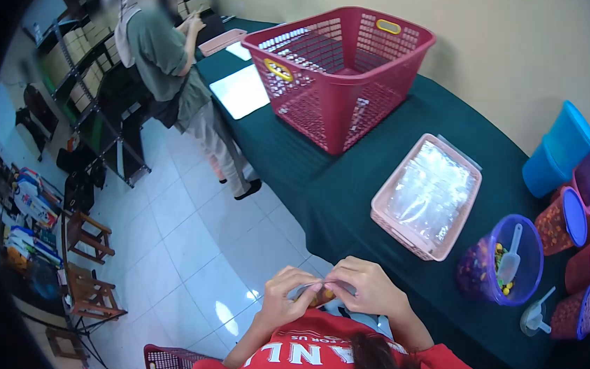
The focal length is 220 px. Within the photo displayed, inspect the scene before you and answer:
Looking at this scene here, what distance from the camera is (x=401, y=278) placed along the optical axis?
1.476 ft

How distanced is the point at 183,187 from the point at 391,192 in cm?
158.5

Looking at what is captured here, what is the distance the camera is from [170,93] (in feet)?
2.195

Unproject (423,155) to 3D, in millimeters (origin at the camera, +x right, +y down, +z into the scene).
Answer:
(358, -76, 518)

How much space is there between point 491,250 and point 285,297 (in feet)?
1.299

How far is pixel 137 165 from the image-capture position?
5.428ft

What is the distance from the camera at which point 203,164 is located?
65.96 inches

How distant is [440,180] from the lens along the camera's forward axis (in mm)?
478

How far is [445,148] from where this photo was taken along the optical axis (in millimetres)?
513

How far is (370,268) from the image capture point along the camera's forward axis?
9.83 inches

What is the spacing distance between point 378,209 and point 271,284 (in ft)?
1.194

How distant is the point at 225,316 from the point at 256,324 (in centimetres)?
116.9

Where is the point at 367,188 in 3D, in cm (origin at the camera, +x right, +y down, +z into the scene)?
(19.4, 1.3, 55.2)

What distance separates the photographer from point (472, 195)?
438mm

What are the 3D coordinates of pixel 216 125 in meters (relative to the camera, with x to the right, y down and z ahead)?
(-0.386, -0.280, 0.965)

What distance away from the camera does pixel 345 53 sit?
31.39 inches
